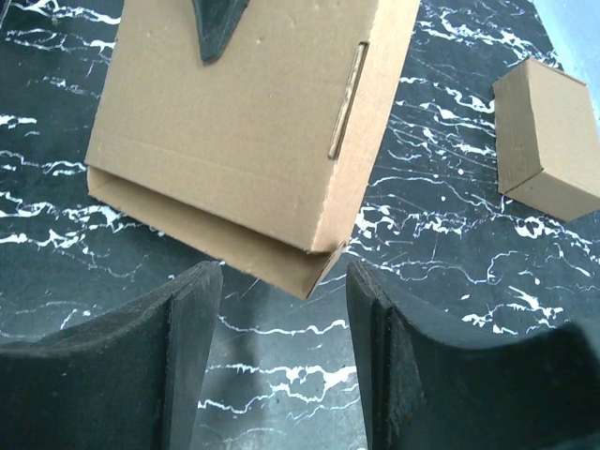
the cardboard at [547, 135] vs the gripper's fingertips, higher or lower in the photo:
higher
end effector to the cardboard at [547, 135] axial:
239 mm
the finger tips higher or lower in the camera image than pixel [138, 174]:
lower
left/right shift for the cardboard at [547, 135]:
right by 276 mm
